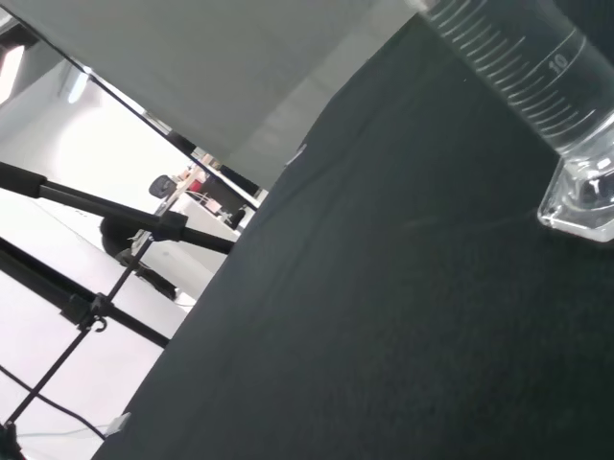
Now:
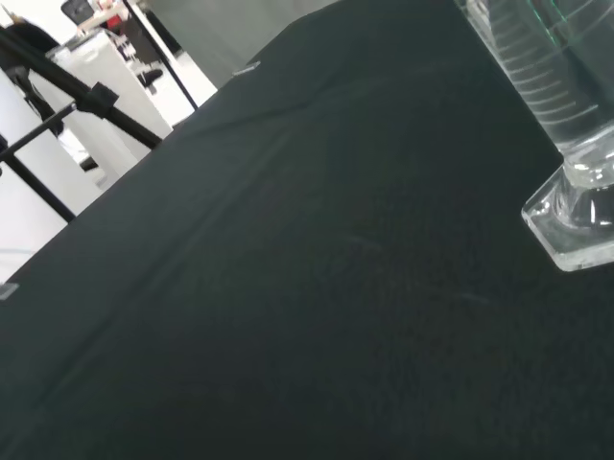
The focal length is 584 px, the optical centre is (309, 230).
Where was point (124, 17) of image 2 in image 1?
[202, 179]
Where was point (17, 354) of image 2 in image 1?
out of view
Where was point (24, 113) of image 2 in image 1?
[137, 287]
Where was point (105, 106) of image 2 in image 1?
[176, 228]
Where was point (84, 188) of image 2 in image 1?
hidden
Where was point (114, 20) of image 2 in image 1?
[195, 185]
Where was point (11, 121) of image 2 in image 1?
[128, 297]
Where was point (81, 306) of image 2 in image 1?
[181, 406]
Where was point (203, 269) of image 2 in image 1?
[282, 323]
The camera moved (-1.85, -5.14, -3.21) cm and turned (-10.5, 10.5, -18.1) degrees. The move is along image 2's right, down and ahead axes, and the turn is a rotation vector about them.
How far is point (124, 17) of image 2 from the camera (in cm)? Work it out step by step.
In image 1: (202, 179)
Lens distortion: small
Without the rotation = (202, 179) rotated by (10.5, -10.5, 18.1) degrees = (122, 12)
Shift in y = 12 - 17 = -5 px, too small to triangulate
Depth by eye ~ 544.2 cm
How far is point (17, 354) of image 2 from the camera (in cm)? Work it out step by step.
In image 1: out of view, so can't triangulate
Depth by eye ~ 41.8 cm
